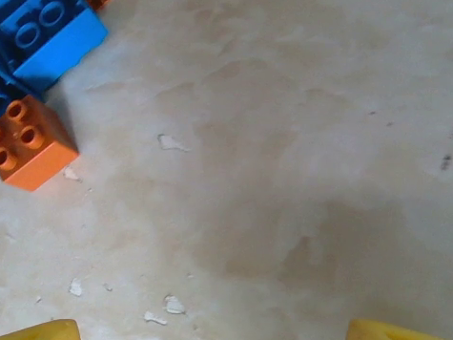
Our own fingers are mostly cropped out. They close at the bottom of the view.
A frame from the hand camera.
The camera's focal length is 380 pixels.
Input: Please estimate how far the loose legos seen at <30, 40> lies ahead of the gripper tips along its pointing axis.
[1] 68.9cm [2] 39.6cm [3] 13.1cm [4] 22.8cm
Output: [3] 13.1cm
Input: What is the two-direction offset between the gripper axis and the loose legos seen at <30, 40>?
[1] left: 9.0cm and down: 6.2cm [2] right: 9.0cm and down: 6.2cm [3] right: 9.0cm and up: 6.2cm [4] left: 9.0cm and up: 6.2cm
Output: [4] left: 9.0cm and up: 6.2cm
